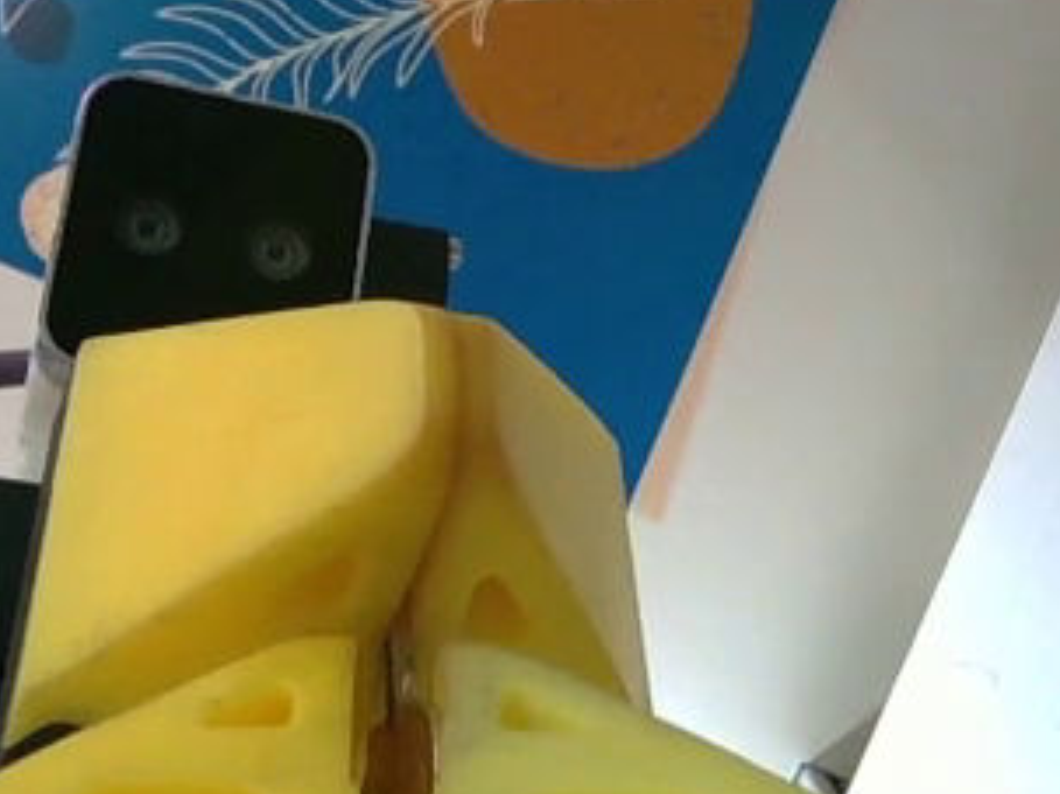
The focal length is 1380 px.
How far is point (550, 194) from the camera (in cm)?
65.7
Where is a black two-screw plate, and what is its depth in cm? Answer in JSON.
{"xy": [197, 211], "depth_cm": 18.6}
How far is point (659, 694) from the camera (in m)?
0.662
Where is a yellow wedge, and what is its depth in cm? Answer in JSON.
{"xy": [285, 473], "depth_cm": 9.3}
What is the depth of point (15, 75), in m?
0.681
